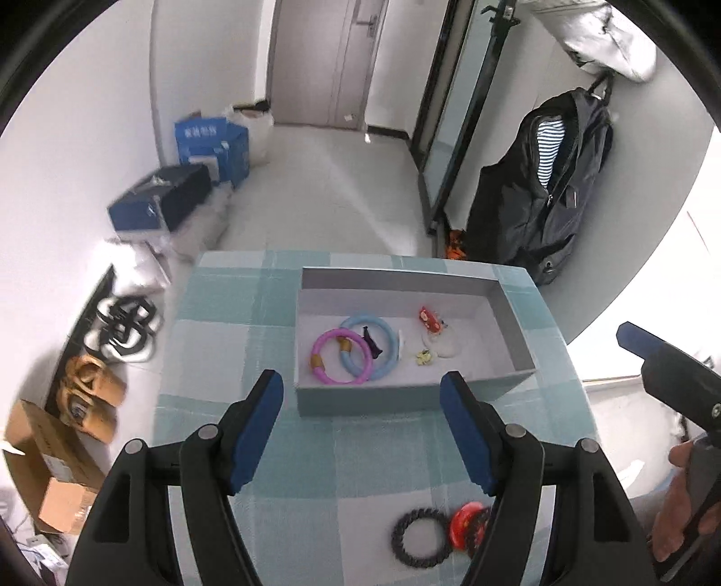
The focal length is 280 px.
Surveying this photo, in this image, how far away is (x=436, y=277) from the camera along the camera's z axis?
8.98 inches

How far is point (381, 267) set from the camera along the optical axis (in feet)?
1.008

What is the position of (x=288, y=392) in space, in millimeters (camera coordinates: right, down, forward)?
(-56, 66, 206)

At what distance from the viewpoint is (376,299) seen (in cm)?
24.1

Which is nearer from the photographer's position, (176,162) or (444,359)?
(444,359)

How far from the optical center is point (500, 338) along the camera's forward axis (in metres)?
0.229

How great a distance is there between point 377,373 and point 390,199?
3.964 feet

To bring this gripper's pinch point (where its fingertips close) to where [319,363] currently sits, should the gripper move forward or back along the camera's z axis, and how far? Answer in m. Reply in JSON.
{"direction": "forward", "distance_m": 0.081}

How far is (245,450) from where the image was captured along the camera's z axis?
0.227 ft

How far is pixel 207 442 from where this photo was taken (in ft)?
0.209

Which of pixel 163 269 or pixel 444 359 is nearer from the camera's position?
pixel 444 359

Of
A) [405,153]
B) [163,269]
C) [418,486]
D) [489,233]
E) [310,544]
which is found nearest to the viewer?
[310,544]

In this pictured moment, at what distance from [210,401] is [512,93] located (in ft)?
3.312

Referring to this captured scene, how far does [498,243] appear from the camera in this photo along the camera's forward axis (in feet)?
1.536

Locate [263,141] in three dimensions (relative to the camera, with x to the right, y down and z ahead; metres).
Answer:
(-0.502, -0.867, 1.198)

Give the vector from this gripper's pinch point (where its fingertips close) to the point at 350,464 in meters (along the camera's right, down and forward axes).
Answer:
(-0.007, 0.079, 0.049)

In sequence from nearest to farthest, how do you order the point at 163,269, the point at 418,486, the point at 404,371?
the point at 418,486 < the point at 404,371 < the point at 163,269

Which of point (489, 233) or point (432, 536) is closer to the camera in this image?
point (432, 536)

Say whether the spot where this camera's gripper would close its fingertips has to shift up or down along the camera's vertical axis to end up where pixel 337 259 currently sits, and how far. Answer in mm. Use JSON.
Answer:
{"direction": "up", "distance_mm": 88}

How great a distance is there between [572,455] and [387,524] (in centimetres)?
15.3

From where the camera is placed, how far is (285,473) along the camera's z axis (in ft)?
0.548

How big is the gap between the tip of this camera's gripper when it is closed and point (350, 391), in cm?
3.0

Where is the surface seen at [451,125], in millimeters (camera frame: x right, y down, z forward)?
(392, -784, 959)

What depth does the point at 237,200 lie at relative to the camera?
1081 millimetres

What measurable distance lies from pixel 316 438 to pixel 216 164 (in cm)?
123.0

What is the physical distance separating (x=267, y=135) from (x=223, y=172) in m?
0.366

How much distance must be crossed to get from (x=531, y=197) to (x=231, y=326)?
1.584 ft
